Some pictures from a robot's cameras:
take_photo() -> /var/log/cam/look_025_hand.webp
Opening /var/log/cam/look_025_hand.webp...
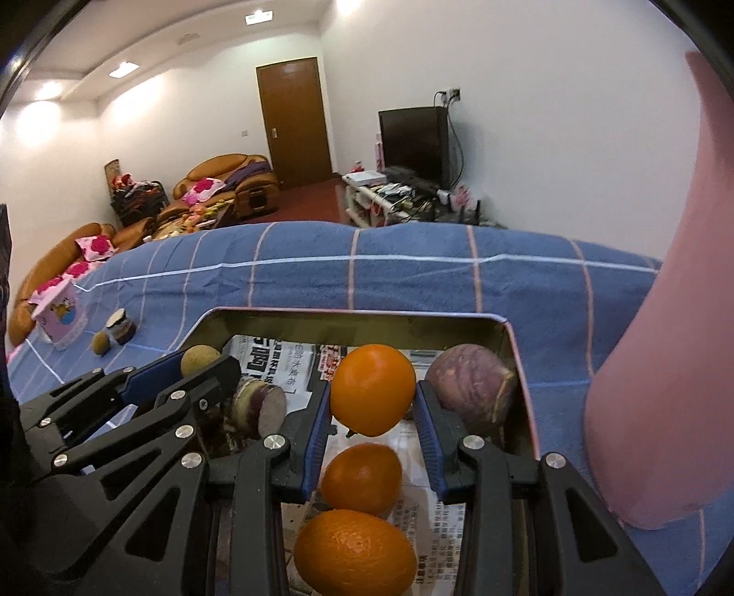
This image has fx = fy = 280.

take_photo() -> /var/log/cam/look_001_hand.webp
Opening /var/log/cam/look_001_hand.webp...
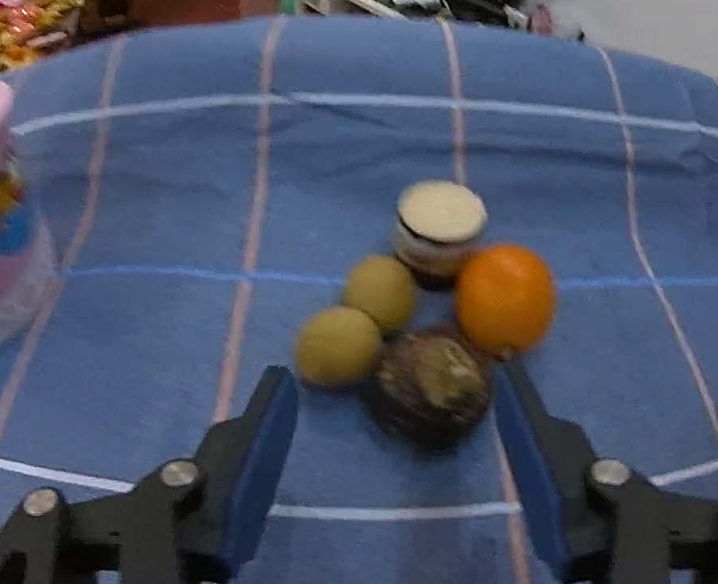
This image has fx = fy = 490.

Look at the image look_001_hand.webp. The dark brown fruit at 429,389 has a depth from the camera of 5.5 inches.
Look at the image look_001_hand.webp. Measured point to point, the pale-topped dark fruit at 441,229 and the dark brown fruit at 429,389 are 2.5 inches apart.
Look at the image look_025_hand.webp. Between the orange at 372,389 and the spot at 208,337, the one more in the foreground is the orange at 372,389.
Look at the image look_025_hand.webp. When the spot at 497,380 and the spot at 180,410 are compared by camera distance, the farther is the spot at 497,380.
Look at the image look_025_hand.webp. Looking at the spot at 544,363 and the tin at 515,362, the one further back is the spot at 544,363.
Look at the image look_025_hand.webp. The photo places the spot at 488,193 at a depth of 46.2 inches.
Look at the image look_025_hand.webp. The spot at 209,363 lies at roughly 4.8 inches from the camera.
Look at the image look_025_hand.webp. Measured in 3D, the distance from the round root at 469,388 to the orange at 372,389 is 1.7 inches.
